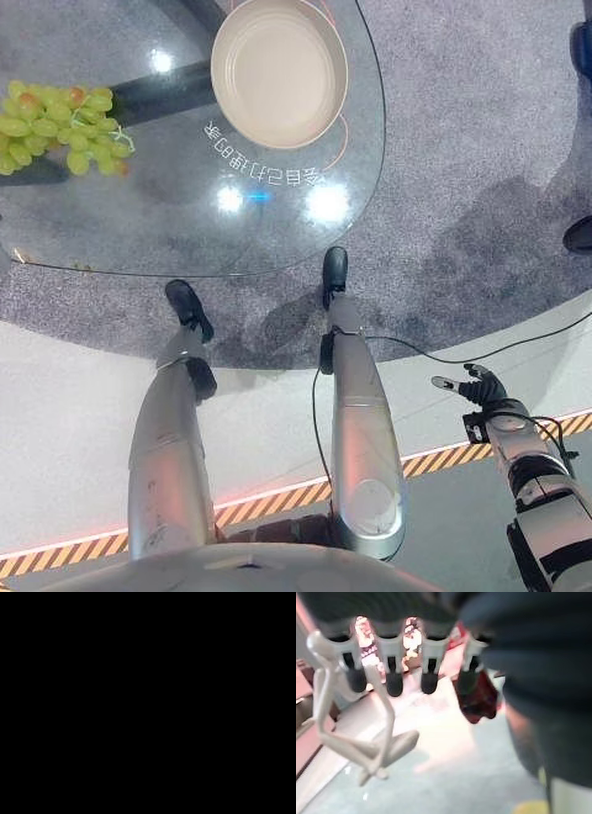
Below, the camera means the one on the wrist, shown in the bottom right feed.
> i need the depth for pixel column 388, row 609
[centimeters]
9 centimeters.
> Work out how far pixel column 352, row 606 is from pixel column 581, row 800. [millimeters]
92 millimeters.
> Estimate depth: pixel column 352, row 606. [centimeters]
8 centimeters.
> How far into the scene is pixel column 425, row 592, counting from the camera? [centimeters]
7 centimeters.
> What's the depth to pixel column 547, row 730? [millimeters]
62 millimeters.
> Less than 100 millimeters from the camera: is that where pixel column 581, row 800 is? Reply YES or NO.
YES.
